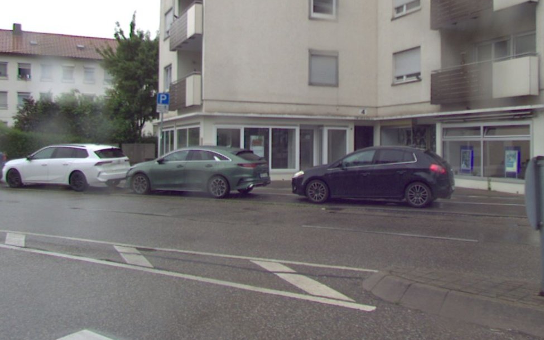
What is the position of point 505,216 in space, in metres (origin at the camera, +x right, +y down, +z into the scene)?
(4.77, 0.91, 11.34)

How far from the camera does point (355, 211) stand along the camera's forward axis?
38.7ft

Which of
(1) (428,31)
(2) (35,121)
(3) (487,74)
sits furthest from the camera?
(2) (35,121)

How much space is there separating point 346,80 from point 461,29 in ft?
17.4

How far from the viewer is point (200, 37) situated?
76.5 ft

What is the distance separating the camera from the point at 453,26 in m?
20.8

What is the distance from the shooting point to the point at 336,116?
23.9 metres

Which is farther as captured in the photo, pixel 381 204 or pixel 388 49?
pixel 388 49

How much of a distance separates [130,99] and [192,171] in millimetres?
23237

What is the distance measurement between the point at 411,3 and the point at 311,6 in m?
4.22

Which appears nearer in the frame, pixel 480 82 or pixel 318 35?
pixel 480 82

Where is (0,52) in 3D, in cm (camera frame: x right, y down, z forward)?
(-2424, -1023, 4984)

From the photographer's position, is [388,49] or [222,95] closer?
[222,95]

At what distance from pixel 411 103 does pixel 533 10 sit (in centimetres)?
584

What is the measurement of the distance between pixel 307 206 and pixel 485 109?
8.94 m

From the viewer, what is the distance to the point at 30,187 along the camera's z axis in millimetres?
18224

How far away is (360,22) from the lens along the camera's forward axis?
24.3m

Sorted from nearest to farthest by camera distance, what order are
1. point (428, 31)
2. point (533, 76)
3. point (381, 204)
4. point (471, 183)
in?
point (381, 204)
point (533, 76)
point (471, 183)
point (428, 31)

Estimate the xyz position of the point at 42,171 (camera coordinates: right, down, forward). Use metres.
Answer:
(-7.42, 0.03, 18.33)

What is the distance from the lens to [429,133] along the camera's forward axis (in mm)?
22587

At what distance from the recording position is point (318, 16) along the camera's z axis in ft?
76.7

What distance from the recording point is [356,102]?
79.9 ft

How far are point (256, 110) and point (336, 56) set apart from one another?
4.46 metres
